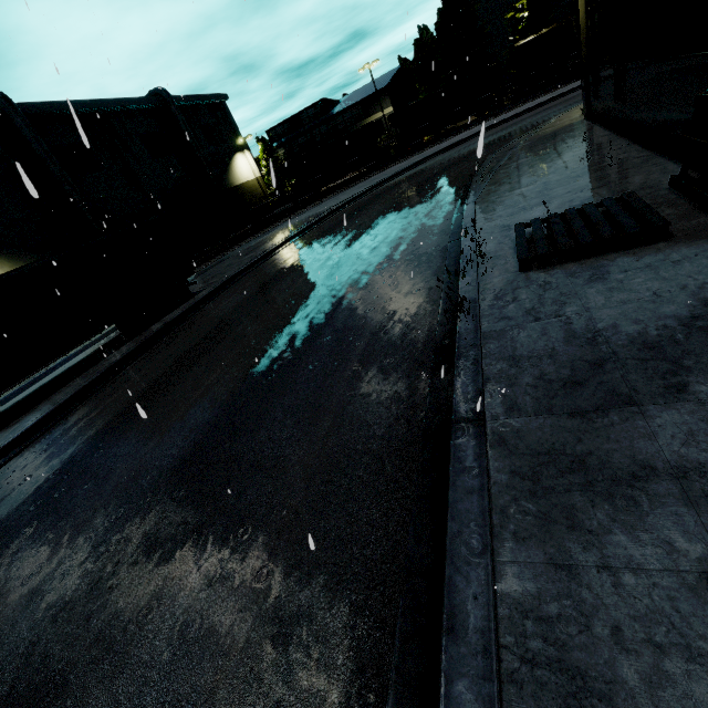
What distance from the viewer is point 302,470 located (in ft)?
14.4

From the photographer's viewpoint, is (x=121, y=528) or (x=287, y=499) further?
(x=121, y=528)

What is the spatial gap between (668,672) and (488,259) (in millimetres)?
6110

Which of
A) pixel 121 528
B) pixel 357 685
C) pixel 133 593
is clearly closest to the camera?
pixel 357 685

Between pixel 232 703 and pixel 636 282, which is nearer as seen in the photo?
pixel 232 703

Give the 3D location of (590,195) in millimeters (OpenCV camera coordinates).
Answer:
(5066, -3405, 7594)

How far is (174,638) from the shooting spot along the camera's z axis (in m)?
3.23

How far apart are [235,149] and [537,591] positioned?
59.6 m

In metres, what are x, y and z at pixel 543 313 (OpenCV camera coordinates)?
(2.52, -0.54, 4.70)

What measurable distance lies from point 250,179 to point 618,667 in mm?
59678

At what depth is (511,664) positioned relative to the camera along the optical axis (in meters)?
2.02

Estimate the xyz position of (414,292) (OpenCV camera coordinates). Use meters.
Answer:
(1.30, -1.32, 7.64)

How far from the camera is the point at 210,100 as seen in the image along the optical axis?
4603 cm

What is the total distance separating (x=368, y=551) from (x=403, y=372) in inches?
105

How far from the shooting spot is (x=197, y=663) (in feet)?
9.75

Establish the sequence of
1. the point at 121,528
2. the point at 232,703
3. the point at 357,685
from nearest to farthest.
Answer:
the point at 357,685
the point at 232,703
the point at 121,528

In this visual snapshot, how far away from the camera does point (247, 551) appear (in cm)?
372

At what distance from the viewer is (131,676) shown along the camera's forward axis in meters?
3.10

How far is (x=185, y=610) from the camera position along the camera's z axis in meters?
3.43

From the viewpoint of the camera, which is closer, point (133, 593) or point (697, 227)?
point (133, 593)

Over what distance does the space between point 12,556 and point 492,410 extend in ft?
23.5

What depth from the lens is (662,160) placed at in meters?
7.61

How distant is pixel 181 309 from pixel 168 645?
1406 cm
